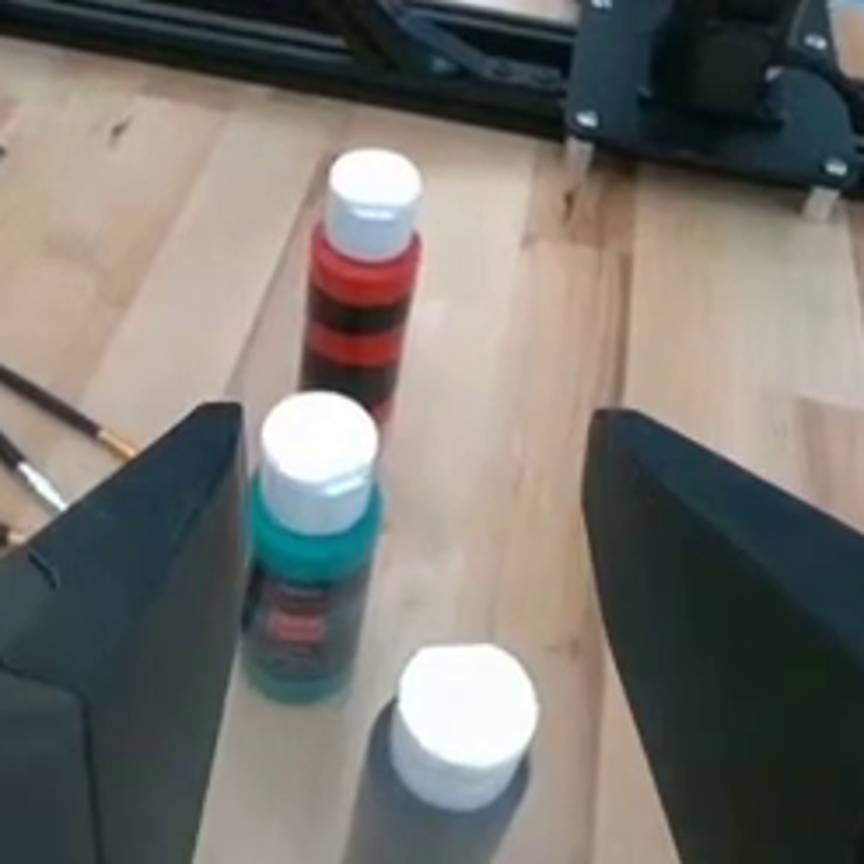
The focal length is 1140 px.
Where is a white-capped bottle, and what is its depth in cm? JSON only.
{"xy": [442, 781], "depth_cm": 21.5}
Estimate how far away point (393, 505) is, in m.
0.372
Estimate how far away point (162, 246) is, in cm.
45.3
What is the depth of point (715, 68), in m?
0.483
